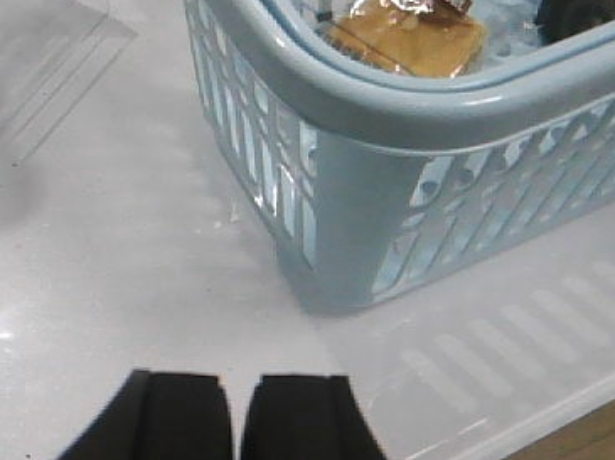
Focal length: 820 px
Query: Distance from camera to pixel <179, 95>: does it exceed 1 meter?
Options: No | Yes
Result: No
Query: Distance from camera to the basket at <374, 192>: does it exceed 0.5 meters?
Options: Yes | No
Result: No
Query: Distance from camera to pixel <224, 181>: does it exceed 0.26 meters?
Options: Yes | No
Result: Yes
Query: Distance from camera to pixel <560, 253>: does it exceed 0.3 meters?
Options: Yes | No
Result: Yes
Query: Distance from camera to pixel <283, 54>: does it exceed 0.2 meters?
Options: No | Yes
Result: Yes
